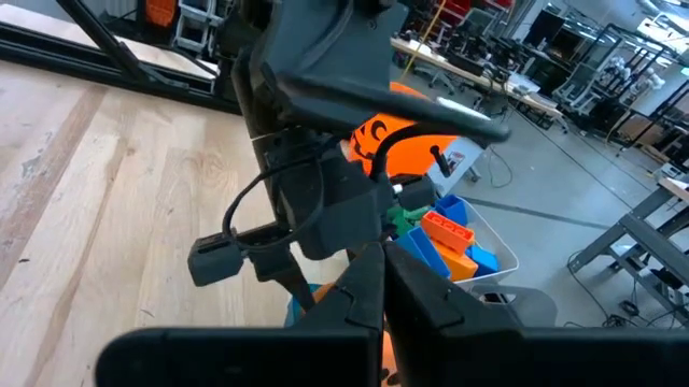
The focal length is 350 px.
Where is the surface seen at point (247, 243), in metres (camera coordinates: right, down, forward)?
(-0.063, 0.031, 0.223)

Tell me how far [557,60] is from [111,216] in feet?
19.635

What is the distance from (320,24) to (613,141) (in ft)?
22.442

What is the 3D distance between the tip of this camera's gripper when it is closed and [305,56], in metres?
0.092

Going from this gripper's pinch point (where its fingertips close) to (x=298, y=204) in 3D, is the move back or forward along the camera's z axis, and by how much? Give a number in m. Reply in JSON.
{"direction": "forward", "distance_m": 0.077}

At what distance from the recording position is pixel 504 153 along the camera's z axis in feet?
11.961

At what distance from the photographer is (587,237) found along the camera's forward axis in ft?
9.457

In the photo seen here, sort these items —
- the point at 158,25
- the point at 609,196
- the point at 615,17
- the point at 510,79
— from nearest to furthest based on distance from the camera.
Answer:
the point at 158,25 → the point at 510,79 → the point at 609,196 → the point at 615,17

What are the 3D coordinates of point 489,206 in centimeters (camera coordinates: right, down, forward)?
(107.6, 9.0, 260.7)

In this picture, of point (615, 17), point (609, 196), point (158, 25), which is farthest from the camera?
point (615, 17)

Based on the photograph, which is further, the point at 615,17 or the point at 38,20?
the point at 615,17

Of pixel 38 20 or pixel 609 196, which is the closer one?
pixel 38 20

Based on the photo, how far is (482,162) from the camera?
3.216 m

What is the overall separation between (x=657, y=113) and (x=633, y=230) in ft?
14.154

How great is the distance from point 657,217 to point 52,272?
3.125 metres

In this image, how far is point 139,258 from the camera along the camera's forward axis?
12.93 inches

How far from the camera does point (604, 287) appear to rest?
2363mm

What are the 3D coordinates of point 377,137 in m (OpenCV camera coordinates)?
(0.050, -0.093, 0.556)

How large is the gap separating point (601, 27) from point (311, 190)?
6132 mm

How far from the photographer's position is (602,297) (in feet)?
7.401

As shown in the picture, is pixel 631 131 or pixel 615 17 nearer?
pixel 615 17

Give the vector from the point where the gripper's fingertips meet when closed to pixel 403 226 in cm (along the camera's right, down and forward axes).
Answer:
(5.6, 1.8, 29.5)

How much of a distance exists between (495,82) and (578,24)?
3.511 m

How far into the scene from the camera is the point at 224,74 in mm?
562

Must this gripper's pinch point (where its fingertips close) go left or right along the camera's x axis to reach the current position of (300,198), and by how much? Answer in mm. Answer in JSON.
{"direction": "left", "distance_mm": 35}

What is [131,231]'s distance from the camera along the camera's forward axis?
34.7 centimetres

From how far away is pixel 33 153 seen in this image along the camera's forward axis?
369 mm
